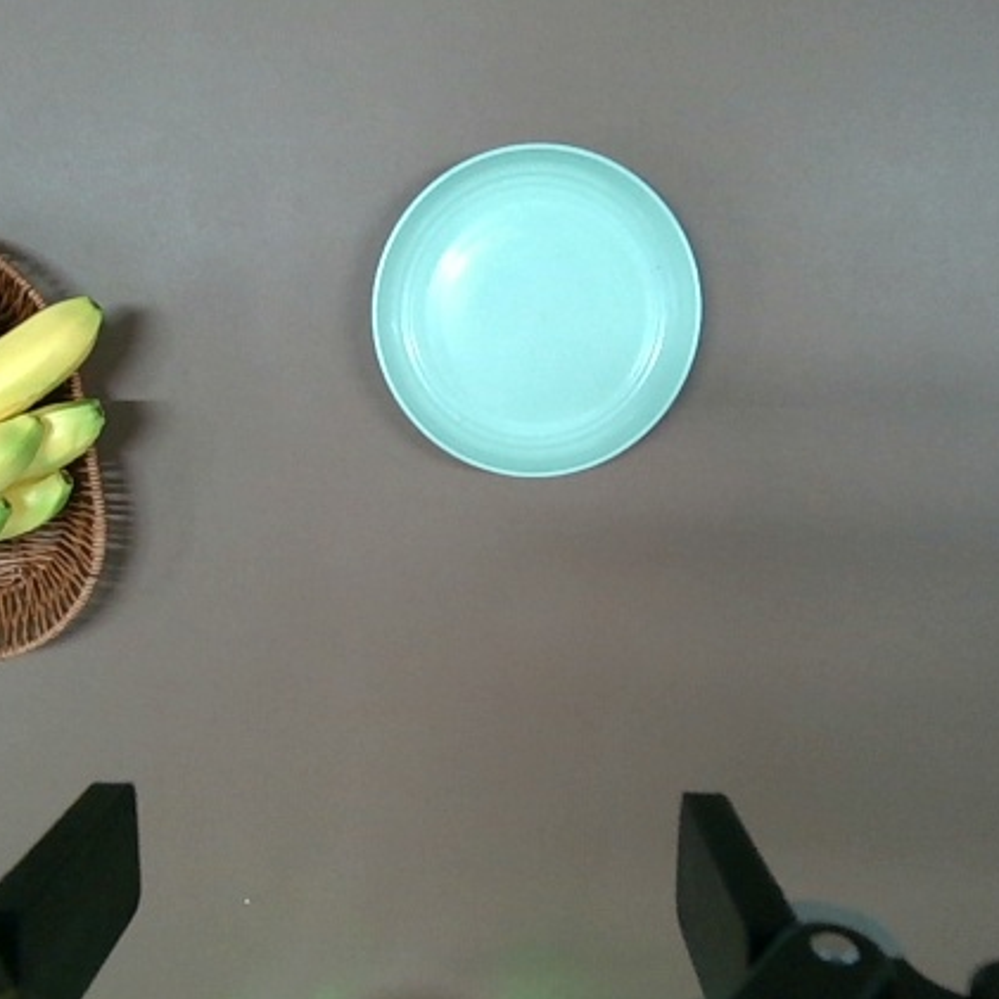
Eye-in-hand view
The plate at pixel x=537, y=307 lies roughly 17.7 inches from the fingertips.
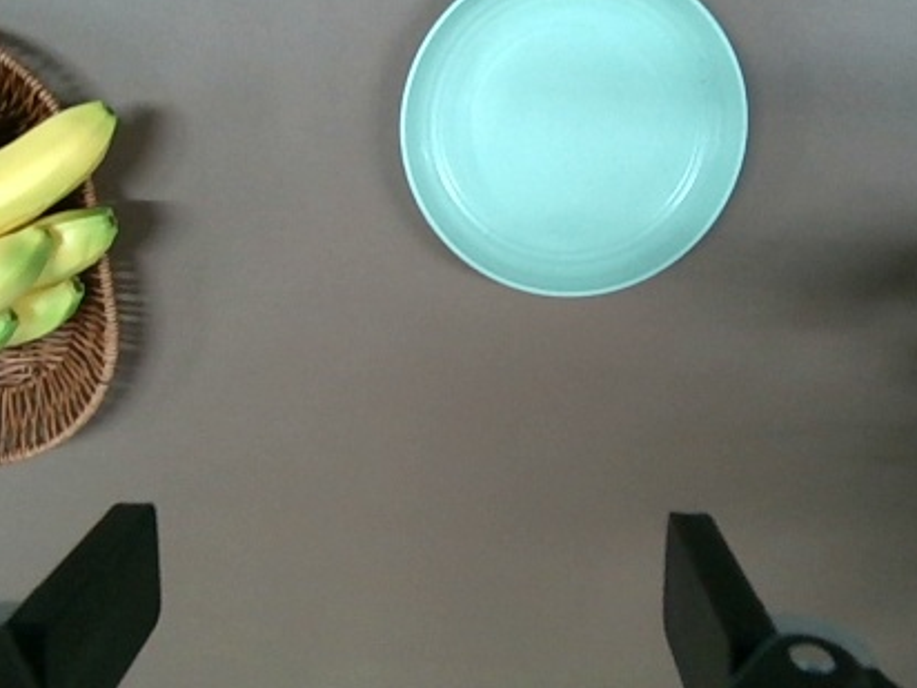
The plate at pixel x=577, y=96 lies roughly 14.9 inches from the fingertips.
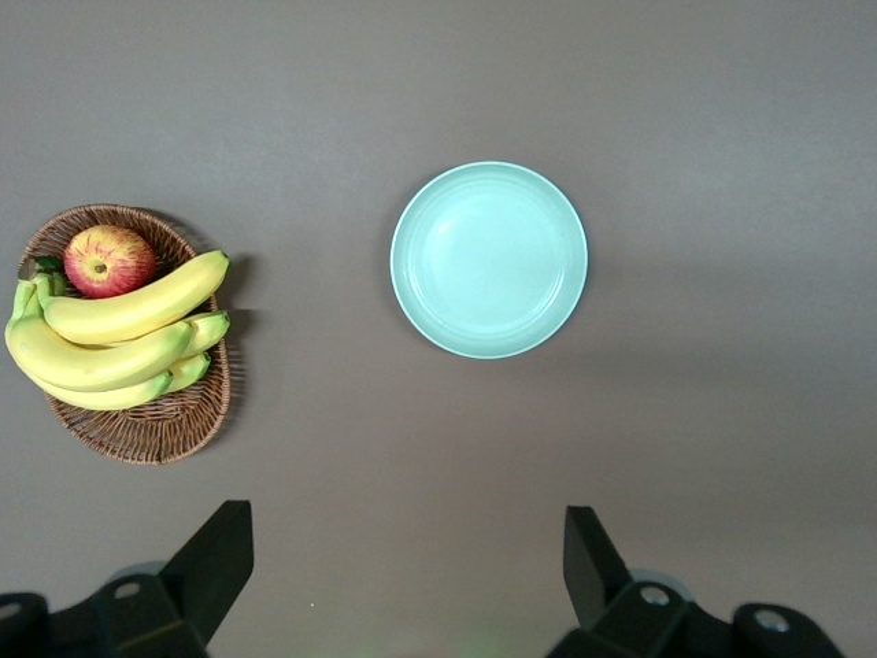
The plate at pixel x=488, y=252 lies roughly 16.5 inches from the fingertips.
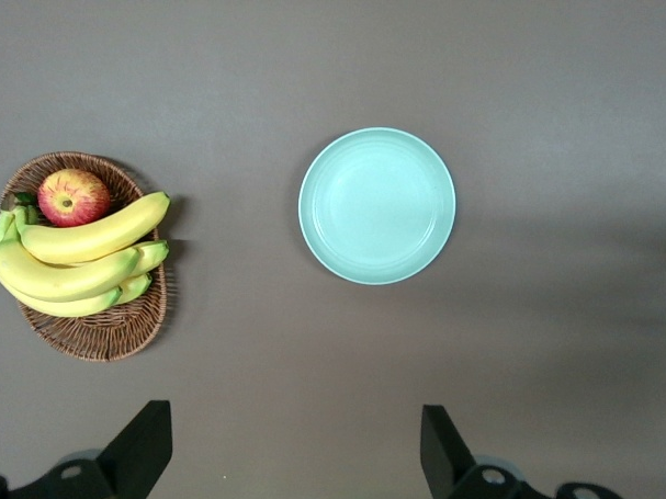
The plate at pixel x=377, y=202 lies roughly 16.7 inches from the fingertips.
